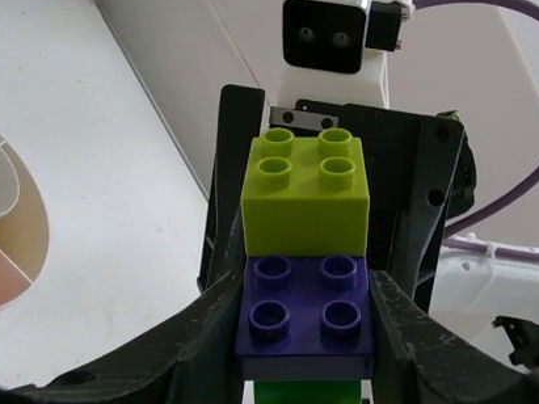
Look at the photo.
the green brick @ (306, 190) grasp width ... 3.1 centimetres
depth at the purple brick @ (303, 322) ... 11.5 centimetres
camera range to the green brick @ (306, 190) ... 12.7 centimetres
